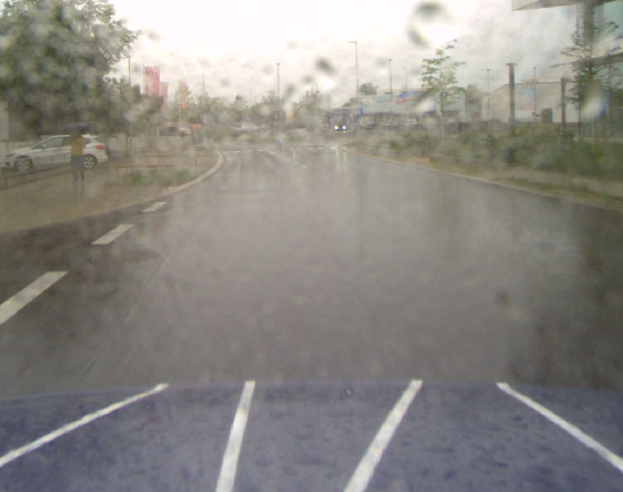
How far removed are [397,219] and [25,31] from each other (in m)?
23.8

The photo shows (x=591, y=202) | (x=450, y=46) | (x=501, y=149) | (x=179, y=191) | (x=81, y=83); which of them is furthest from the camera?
(x=450, y=46)

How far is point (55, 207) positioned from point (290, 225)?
5.82m

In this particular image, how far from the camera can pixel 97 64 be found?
2508 centimetres

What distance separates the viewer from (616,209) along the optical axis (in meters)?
9.87

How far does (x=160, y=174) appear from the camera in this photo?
1610 cm

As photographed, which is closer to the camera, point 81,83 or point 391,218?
point 391,218

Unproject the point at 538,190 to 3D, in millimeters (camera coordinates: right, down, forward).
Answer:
(5291, -1424, 12432)

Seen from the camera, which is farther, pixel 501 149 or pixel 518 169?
pixel 501 149

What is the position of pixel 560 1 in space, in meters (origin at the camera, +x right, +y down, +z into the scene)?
(16.71, -16.44, 32.73)

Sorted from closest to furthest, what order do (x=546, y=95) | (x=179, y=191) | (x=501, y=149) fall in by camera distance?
1. (x=179, y=191)
2. (x=501, y=149)
3. (x=546, y=95)

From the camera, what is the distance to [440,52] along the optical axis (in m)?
27.9

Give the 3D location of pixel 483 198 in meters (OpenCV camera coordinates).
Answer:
(3.83, -1.17, 11.82)

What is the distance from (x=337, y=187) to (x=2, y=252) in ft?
30.7

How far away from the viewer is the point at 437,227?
8669mm

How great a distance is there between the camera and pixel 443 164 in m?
20.8

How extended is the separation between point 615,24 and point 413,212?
46.0 feet

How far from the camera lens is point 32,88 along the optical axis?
83.9 feet

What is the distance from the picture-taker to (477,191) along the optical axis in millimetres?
12940

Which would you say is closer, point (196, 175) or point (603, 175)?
point (603, 175)

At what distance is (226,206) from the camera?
11029 mm

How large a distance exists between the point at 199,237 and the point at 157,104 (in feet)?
112

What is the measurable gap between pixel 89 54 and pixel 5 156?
26.0ft
